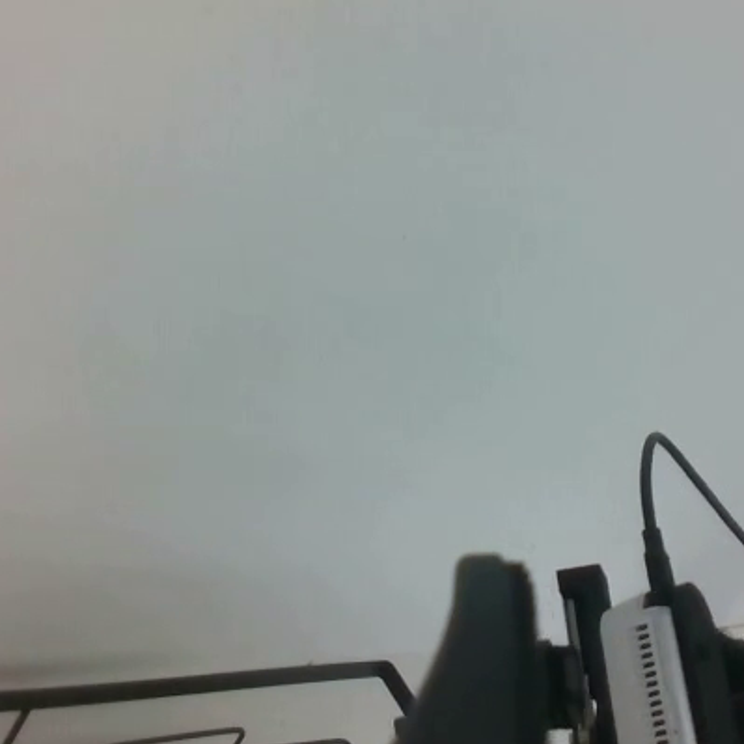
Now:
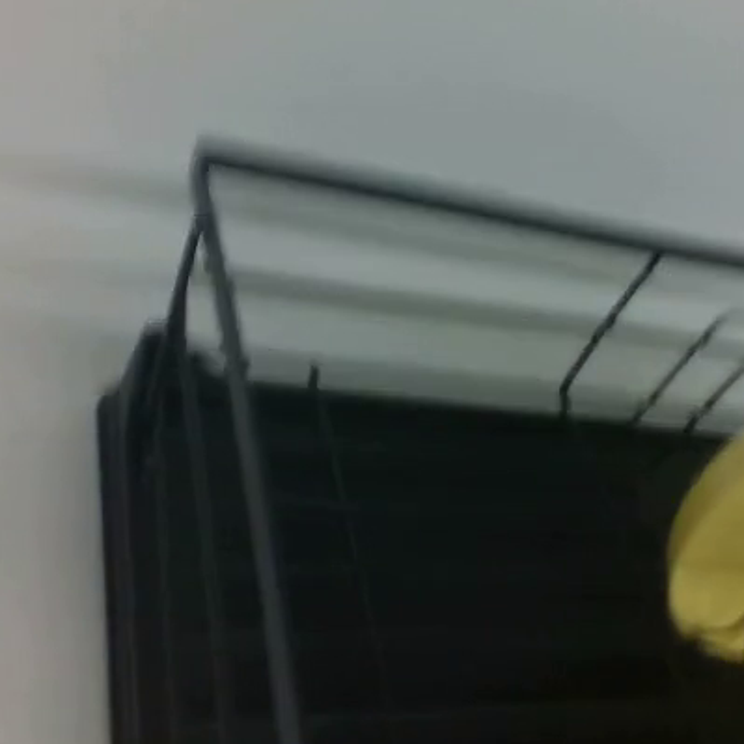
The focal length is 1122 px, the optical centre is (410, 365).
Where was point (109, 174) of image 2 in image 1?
out of view
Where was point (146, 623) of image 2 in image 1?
out of view
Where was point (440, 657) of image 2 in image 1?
out of view
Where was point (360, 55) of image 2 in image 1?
out of view
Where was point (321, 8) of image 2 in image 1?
out of view
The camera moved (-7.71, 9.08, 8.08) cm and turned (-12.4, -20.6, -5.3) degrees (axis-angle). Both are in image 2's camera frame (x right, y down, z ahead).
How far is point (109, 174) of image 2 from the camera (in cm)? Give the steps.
Same point in image 1: out of view, so can't triangulate
Estimated depth ≈ 49.8 cm
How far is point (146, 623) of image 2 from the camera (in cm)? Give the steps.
Same point in image 1: out of view, so can't triangulate
Estimated depth ≈ 37.4 cm
